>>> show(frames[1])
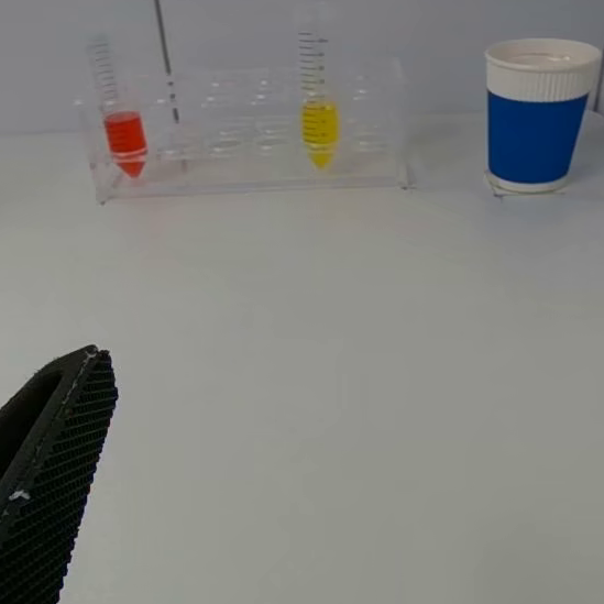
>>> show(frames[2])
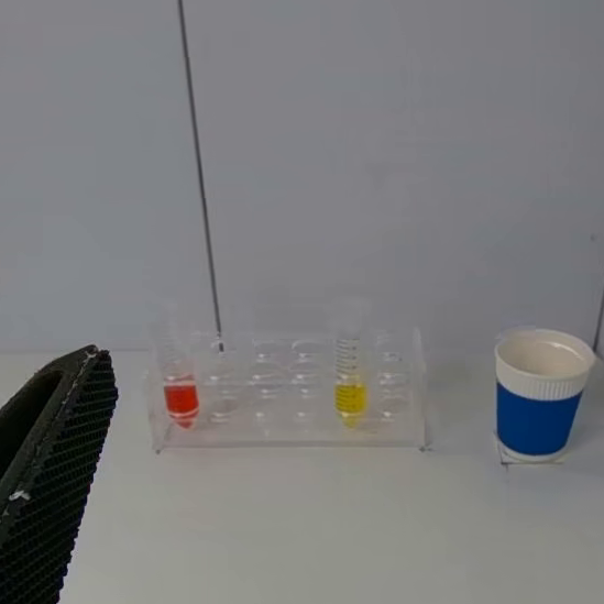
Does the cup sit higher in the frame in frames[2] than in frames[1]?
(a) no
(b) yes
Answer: (a) no
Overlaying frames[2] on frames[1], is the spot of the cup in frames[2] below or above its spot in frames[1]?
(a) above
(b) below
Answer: (b) below
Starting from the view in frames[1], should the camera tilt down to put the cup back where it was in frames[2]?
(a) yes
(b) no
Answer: (b) no
